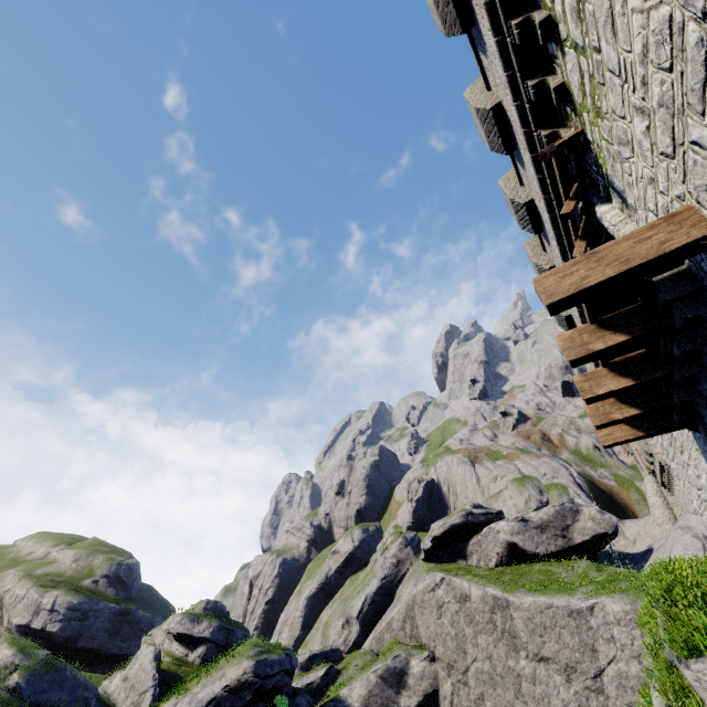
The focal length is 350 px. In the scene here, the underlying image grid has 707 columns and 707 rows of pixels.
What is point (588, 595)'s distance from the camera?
2403 centimetres

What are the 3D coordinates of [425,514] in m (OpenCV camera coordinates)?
(12.48, 27.72, 60.97)

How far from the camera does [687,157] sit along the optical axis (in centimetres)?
376

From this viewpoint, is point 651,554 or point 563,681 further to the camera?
point 651,554

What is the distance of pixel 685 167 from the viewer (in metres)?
3.88

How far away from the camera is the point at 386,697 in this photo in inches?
1180

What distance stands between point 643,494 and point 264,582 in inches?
2534

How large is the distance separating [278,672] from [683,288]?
35.4 m

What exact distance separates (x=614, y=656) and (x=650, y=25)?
31.5 metres

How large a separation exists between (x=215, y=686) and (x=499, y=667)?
21.1 metres

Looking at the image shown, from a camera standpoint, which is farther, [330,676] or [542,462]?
[542,462]

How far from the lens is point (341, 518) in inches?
3004

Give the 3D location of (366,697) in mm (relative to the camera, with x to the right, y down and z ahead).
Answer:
(1069, 28960, 29750)

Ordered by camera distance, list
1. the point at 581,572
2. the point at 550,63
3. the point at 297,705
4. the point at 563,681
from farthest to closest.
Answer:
the point at 581,572 > the point at 297,705 > the point at 563,681 > the point at 550,63

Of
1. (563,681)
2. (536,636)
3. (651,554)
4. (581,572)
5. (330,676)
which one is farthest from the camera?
(651,554)

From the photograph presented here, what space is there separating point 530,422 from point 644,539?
39680mm

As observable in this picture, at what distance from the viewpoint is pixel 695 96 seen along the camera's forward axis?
10.7ft

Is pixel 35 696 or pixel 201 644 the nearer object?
pixel 35 696

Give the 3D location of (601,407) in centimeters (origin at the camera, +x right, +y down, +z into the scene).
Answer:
(526, 114, 749)

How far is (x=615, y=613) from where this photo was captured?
2270cm

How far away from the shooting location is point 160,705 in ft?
84.0

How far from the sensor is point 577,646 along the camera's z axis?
23.3m

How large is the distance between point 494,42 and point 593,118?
2.77m
